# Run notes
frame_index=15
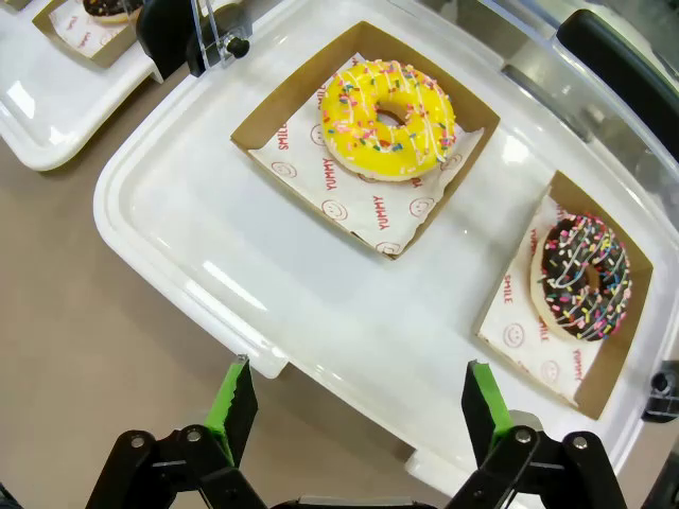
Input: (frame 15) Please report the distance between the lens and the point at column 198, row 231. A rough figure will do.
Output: about 0.24 m
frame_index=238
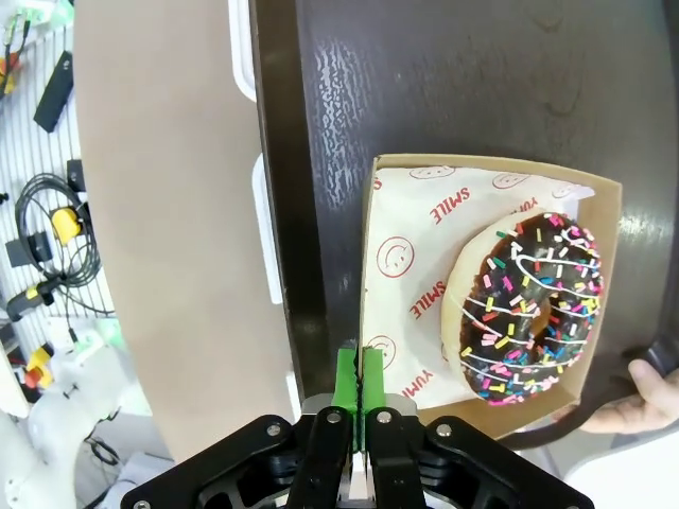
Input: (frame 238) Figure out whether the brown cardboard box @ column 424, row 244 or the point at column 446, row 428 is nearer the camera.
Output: the point at column 446, row 428
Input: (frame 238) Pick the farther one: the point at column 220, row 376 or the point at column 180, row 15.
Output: the point at column 220, row 376
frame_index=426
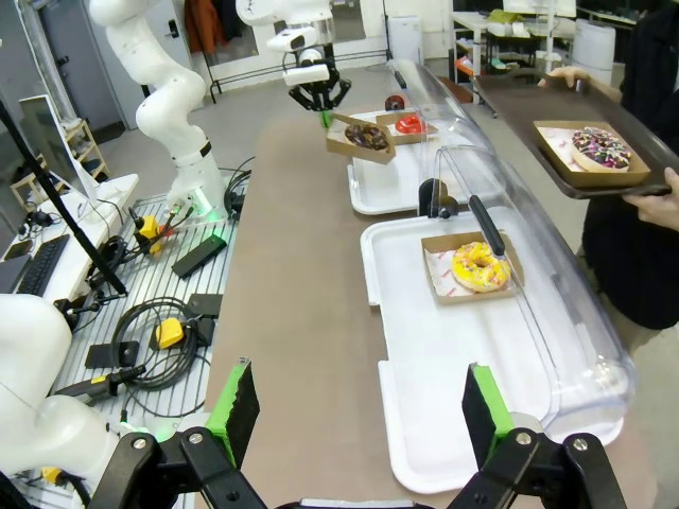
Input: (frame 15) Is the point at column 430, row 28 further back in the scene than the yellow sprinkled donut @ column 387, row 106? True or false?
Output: true
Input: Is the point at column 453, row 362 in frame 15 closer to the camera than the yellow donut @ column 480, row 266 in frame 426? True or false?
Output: true
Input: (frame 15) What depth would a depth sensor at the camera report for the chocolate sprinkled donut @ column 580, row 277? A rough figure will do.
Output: about 0.23 m
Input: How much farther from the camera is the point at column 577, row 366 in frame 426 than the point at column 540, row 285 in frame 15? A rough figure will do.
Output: 0.06 m
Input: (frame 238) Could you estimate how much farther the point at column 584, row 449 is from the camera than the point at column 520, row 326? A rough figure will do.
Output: about 0.41 m
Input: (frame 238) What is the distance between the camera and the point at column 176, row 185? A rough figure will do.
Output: about 0.42 m
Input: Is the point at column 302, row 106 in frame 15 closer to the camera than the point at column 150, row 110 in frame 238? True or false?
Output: true
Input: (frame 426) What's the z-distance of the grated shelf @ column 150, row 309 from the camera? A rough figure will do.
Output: about 0.84 m
